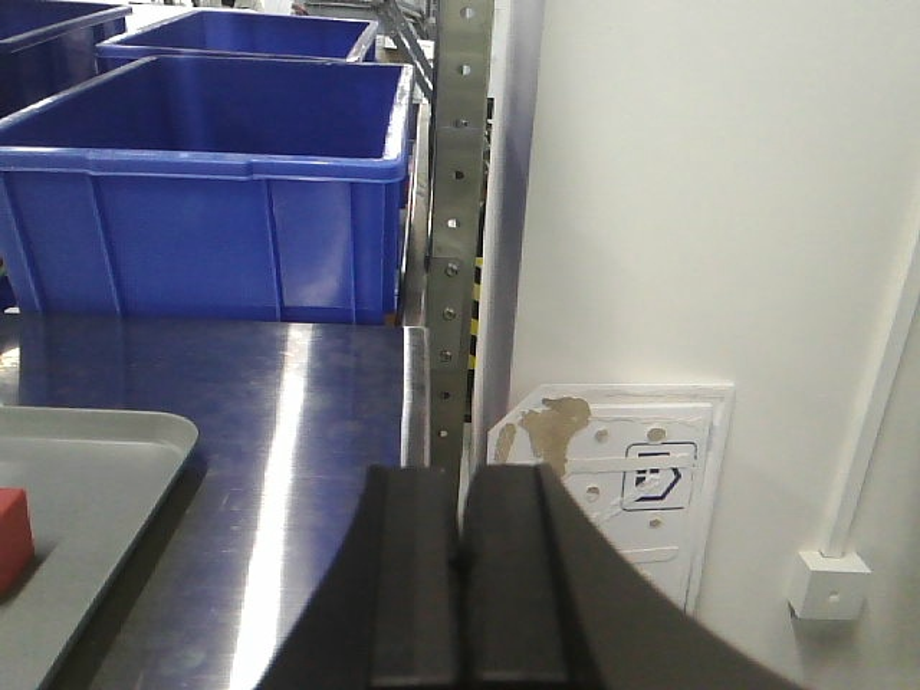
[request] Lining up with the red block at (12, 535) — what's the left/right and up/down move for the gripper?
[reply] You'd go 0.185 metres left and 0.120 metres down.
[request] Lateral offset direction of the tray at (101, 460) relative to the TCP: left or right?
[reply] Should be left.
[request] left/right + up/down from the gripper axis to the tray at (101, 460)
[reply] Go 0.192 metres left and 0.140 metres down.
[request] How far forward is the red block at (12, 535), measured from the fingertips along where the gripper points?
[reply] 0.147 metres or so.
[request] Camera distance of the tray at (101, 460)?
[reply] Estimated at 0.390 metres.
